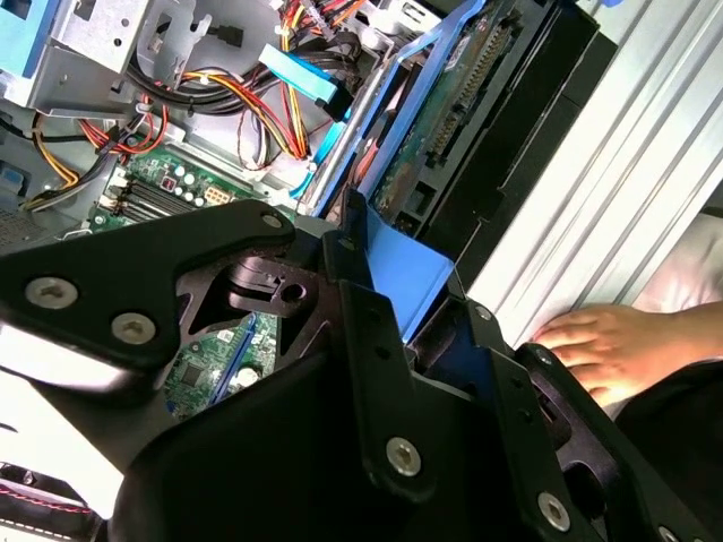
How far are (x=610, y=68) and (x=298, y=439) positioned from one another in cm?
47.6

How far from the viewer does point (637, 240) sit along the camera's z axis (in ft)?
1.528

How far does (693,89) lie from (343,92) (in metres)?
0.410

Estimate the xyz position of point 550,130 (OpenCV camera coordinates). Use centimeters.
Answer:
(10.5, -7.8, 24.6)

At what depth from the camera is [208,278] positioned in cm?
9.2

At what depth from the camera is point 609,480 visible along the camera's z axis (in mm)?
91

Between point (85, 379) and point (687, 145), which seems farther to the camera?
point (687, 145)

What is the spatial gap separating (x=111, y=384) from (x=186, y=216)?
42 millimetres

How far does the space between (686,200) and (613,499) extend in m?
0.486

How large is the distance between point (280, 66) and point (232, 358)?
0.307 m

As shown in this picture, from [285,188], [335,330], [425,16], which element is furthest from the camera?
[285,188]

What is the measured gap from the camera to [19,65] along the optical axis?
20.8 centimetres

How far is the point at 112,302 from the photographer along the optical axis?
0.068 m

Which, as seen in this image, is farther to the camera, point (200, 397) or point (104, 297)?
point (200, 397)

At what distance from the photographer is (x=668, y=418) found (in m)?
0.649

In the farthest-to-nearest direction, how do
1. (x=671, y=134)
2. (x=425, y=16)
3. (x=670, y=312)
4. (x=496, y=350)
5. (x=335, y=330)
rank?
(x=670, y=312)
(x=671, y=134)
(x=425, y=16)
(x=496, y=350)
(x=335, y=330)

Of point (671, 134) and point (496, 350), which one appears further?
point (671, 134)

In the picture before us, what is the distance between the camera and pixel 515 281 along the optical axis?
468 millimetres

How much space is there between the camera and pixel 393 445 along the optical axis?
66 millimetres

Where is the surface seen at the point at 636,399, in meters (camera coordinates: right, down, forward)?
(0.439, 0.206, 0.709)

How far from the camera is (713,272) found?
54.9 cm

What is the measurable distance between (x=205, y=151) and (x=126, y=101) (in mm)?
73

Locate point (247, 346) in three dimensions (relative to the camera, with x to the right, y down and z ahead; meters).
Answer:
(-0.110, 0.073, 0.432)
